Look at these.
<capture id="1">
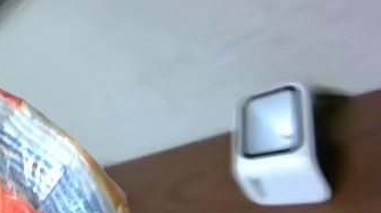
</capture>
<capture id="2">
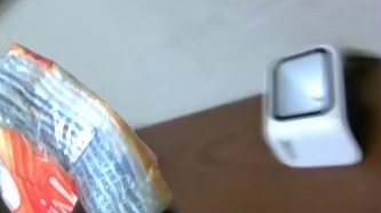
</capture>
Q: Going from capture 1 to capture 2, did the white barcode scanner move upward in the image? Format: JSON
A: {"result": "yes"}
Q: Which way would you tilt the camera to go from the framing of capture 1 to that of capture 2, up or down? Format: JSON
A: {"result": "down"}
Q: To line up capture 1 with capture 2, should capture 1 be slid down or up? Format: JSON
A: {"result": "up"}
